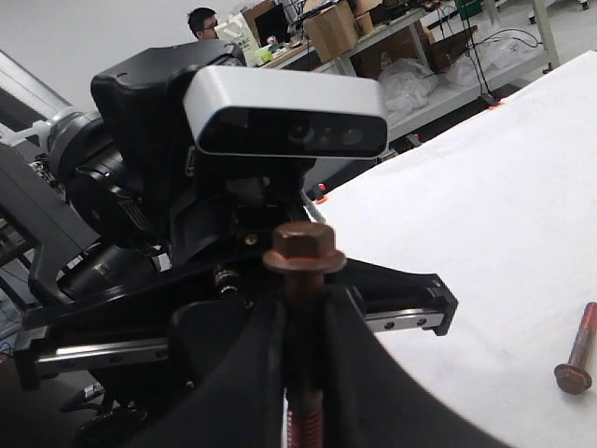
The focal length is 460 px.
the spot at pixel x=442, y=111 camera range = 7.6 ft
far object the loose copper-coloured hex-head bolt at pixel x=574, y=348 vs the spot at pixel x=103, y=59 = the spot at pixel x=103, y=59
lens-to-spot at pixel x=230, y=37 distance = 9.5 ft
